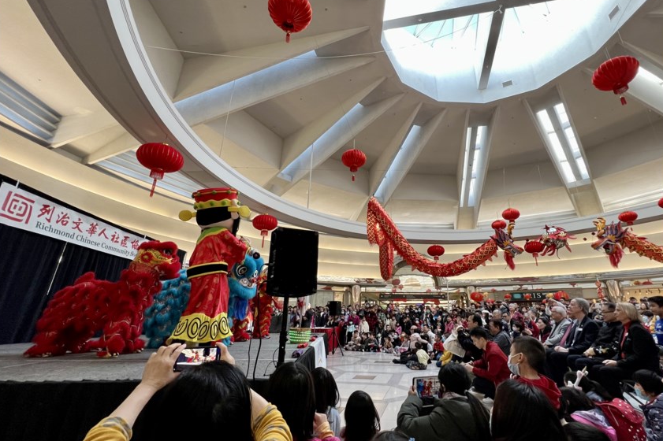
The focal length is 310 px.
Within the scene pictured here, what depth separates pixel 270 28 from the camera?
638 centimetres

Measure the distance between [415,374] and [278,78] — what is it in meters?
7.21

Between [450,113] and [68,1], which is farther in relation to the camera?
[450,113]

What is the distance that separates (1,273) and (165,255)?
396cm

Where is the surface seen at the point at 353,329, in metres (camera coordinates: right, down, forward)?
(0.82, 4.04, 11.20)

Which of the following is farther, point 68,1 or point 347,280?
point 347,280

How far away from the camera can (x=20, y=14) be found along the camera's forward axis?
4.44m

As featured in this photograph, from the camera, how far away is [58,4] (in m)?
3.36

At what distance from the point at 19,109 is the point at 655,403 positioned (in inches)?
355

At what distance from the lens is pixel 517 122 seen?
33.3 ft

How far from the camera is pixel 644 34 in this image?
6.56 meters

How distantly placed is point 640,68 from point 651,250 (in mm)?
4388

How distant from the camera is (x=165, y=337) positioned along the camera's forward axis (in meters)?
3.76

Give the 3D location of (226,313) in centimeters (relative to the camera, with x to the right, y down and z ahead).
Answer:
(-92, 82, 267)

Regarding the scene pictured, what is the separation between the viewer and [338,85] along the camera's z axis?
330 inches

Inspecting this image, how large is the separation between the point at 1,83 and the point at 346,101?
6.88 m

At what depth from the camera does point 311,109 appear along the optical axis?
9.21 metres

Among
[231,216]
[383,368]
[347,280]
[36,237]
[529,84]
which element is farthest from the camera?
[347,280]

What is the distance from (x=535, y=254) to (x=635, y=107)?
6170 millimetres

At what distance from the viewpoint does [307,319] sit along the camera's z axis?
33.7 ft

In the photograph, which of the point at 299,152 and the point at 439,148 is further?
the point at 439,148

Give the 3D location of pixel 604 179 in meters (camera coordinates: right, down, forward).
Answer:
(9.76, -1.45, 10.99)

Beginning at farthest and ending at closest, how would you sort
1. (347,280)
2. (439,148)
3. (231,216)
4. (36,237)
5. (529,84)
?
(347,280) > (439,148) > (529,84) > (36,237) > (231,216)
